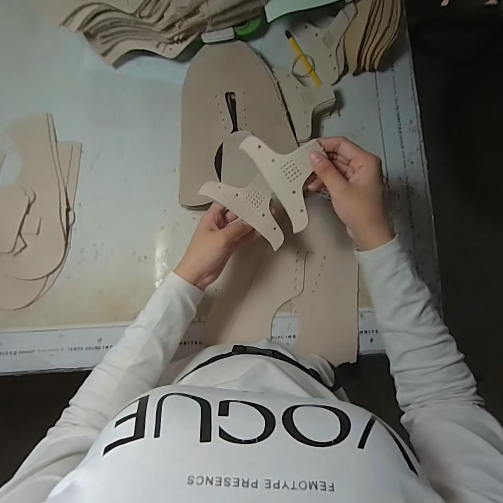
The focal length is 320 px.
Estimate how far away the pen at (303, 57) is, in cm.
54.9
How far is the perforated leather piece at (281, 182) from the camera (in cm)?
36.4
